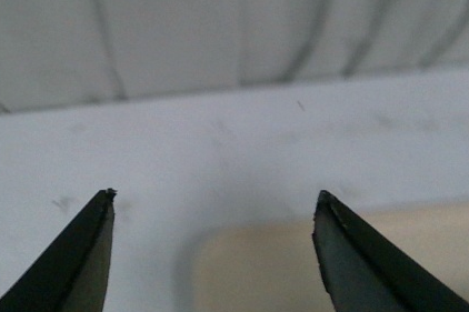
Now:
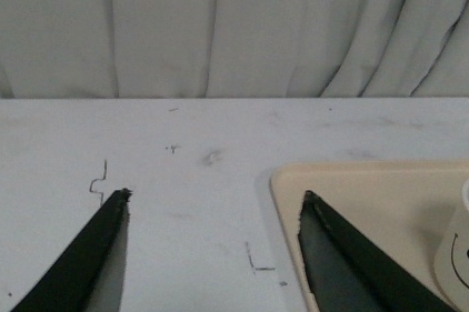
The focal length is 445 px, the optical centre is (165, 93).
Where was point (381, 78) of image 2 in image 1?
[374, 55]
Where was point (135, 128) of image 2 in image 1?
[17, 169]
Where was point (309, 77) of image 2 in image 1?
[267, 63]
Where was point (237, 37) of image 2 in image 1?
[144, 26]
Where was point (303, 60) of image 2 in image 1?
[255, 43]
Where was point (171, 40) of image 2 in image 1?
[46, 41]
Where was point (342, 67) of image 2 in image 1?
[314, 47]
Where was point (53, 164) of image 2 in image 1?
out of view
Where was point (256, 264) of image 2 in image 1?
out of view
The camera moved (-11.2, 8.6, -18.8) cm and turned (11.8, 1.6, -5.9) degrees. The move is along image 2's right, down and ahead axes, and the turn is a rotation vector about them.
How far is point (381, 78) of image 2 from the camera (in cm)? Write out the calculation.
Match in image 1: (374, 55)
Lens distortion: small
With the camera's turn undone = (374, 55) rotated by (-11.8, -1.6, 5.9) degrees = (359, 168)
Disparity in y = 168 − 78 = 90 px
Pixels from centre = 168 − 93 = 75 px
Depth = (focal length × move down − pixels from centre × move ahead) ÷ disparity = (445 × 8.6 − 75 × (-18.8)) ÷ 90 = (3827 − (-1410)) ÷ 90 = 5237 ÷ 90 = 58.2 cm
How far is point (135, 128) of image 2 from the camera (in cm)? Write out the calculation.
Match in image 1: (17, 169)
Lens distortion: small
With the camera's turn undone = (17, 169) rotated by (-11.8, -1.6, 5.9) degrees = (-18, 252)
Disparity in x = -18 − 135 = -153 px
Pixels from centre = -18 − 165 = -183 px
Depth = (focal length × move right − pixels from centre × move ahead) ÷ disparity = (445 × (-11.2) − (-183) × (-18.8)) ÷ (-153) = (-4984 − 3440.4) ÷ (-153) = -8424.4 ÷ (-153) = 55.1 cm
